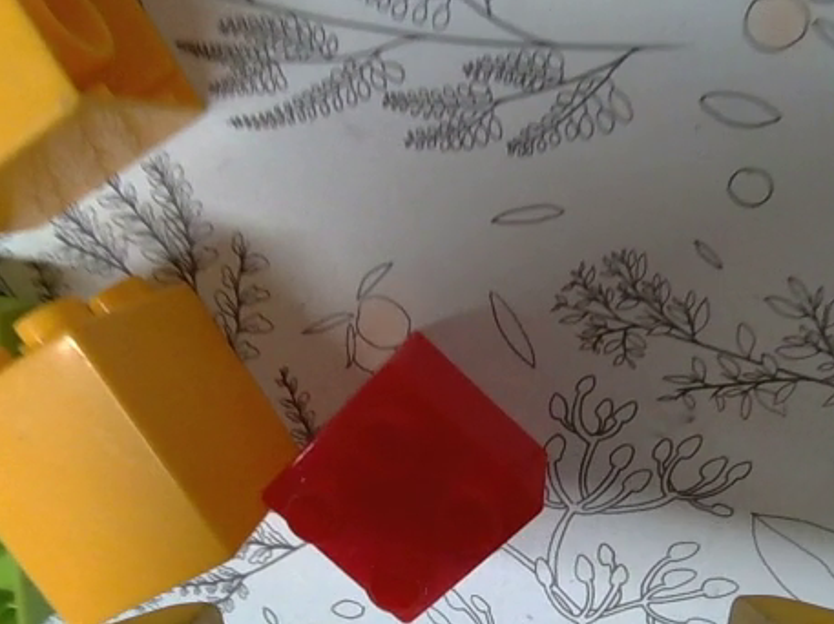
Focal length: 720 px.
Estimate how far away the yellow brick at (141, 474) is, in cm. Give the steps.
Physical span ~ 4.4 cm
Opposite edges: (21, 320), (213, 567)
Span in pixels = sqrt((213 - 21)**2 + (567 - 320)**2) = 313 px
Distance = focal length * physical span / span in pixels = 720 * 4.4 / 313 = 10.1 cm
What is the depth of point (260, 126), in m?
0.11
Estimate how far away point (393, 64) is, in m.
0.11
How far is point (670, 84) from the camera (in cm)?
10.3
